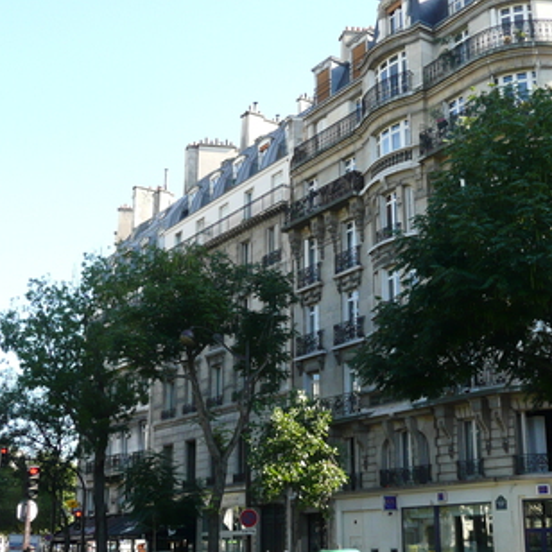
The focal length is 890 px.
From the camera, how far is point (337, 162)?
3903 centimetres

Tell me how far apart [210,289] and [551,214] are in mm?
17480

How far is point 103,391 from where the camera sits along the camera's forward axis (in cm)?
4137

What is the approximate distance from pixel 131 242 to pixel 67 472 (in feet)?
56.5

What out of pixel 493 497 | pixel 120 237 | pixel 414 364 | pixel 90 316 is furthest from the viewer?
pixel 120 237

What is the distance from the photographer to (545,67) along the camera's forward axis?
30026 mm

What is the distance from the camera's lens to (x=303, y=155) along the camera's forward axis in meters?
41.3

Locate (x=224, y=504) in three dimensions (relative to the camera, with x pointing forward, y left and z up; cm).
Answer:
(4333, 248, -1114)

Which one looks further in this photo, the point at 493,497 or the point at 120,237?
the point at 120,237

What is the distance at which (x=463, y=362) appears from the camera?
18897 millimetres

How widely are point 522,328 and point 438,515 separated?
15.4 meters

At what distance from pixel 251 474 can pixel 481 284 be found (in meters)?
23.2

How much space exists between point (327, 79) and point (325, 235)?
8.31m

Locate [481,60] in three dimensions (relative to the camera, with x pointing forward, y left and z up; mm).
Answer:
(30544, -7114, 7491)

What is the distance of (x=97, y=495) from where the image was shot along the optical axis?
41.2 metres

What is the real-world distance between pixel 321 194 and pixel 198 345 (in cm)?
1047

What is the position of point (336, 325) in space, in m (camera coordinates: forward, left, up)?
(36.29, -2.47, -2.02)

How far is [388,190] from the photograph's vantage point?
34.1 meters

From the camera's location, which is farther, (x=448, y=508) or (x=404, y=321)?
(x=448, y=508)

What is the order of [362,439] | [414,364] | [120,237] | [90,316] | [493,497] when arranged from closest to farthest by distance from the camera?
1. [414,364]
2. [493,497]
3. [362,439]
4. [90,316]
5. [120,237]

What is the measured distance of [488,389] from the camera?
28352 mm

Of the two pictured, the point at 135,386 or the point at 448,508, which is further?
the point at 135,386

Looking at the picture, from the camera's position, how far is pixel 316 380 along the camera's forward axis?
37259mm
